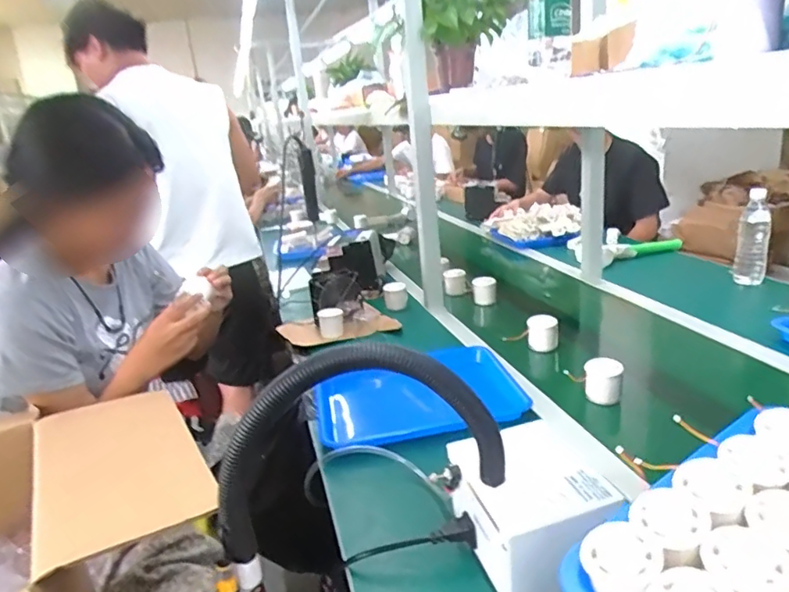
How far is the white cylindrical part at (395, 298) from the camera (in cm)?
139.1
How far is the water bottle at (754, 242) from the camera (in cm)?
132.1
